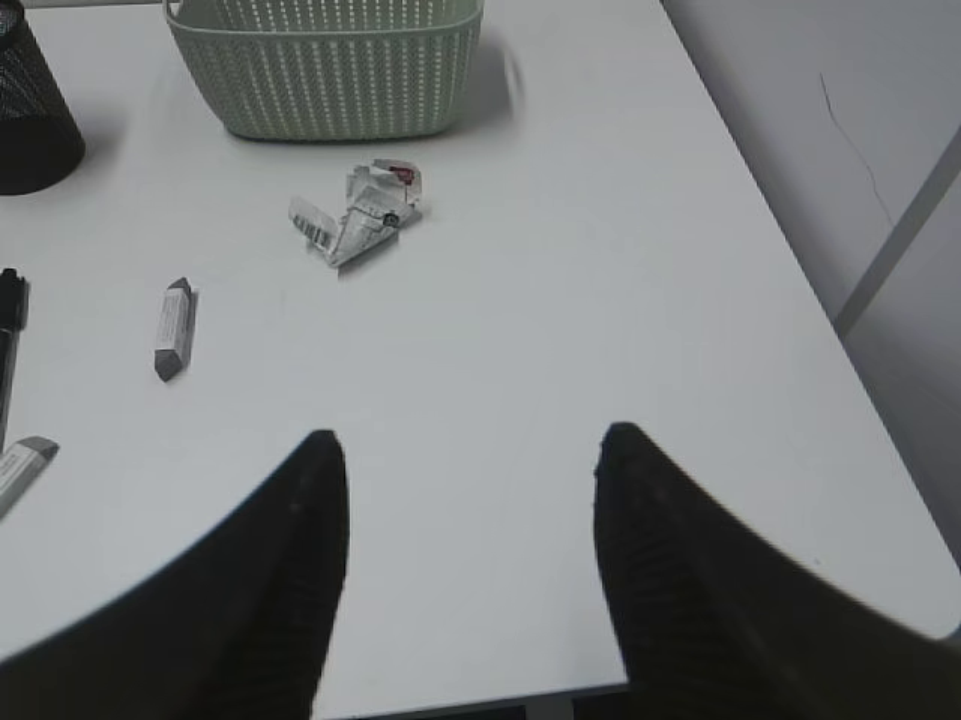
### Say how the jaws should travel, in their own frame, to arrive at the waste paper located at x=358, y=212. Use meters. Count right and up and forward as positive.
[-0.066, -0.045, 0.340]

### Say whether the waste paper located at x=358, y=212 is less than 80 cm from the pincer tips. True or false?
true

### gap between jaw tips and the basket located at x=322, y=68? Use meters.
0.399

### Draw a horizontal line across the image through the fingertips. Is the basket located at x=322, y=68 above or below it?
above

